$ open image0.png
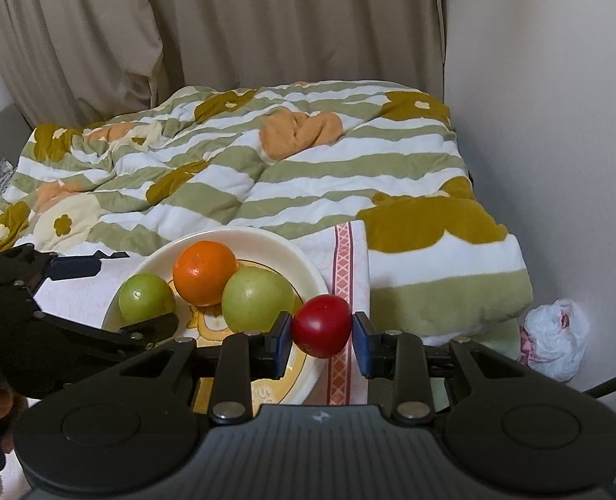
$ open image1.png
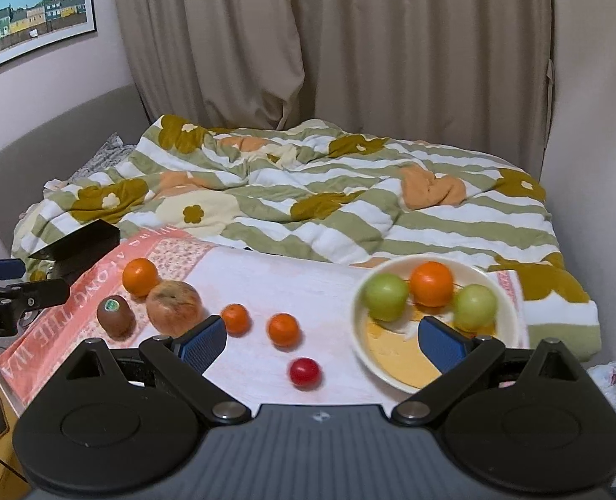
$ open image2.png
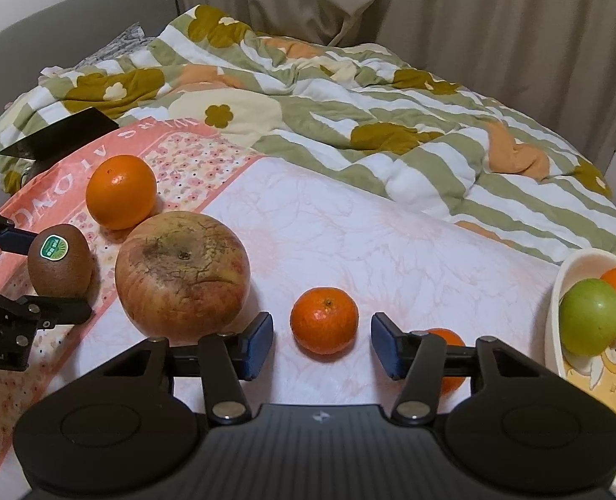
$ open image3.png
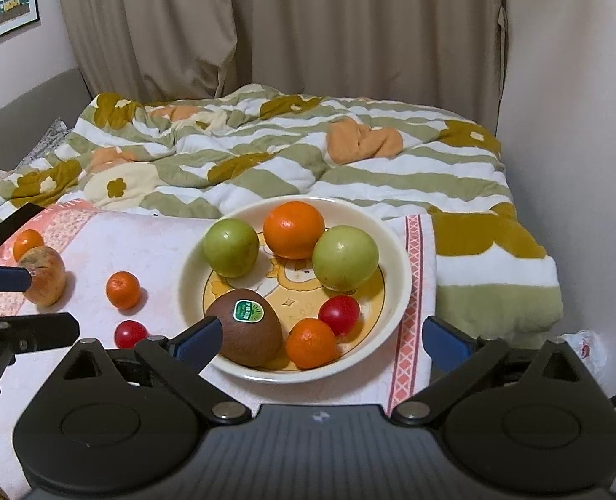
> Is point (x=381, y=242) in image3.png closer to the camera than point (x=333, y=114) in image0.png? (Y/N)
Y
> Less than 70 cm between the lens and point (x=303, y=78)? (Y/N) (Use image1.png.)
N
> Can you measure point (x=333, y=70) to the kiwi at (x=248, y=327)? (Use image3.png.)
132.2 cm
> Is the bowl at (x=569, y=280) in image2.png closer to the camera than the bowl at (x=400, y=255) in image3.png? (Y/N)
Y
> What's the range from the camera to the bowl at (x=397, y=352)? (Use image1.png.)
32.1 cm
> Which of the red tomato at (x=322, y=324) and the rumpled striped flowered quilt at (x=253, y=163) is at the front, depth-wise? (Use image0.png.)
the red tomato
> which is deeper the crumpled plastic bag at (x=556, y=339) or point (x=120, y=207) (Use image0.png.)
point (x=120, y=207)
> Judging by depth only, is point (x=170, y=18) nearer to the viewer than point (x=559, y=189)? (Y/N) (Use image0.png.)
N
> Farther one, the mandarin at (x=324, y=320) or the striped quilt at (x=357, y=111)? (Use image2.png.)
the striped quilt
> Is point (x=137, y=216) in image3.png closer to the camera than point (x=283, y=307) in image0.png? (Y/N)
N
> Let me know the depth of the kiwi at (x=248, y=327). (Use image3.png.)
20.8 cm
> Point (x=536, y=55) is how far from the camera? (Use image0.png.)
42.7 cm
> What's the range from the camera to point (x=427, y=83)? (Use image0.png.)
108.6 cm
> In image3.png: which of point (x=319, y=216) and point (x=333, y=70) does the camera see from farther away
point (x=333, y=70)
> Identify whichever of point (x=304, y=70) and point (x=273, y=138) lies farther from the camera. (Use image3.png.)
point (x=304, y=70)
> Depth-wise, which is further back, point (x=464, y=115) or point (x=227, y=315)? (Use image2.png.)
point (x=464, y=115)
